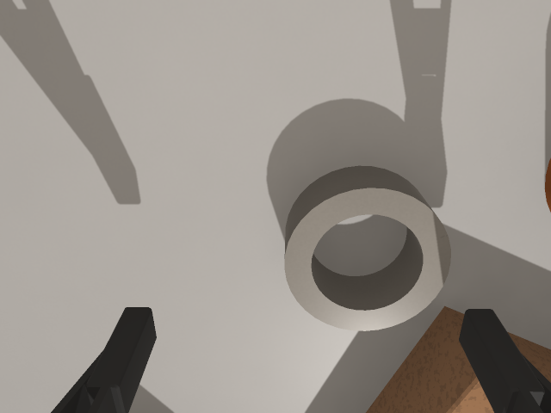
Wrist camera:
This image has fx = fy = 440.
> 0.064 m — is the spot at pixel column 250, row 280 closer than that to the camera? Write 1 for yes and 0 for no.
0
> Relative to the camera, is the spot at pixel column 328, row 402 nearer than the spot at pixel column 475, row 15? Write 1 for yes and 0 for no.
0
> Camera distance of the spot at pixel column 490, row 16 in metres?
0.116
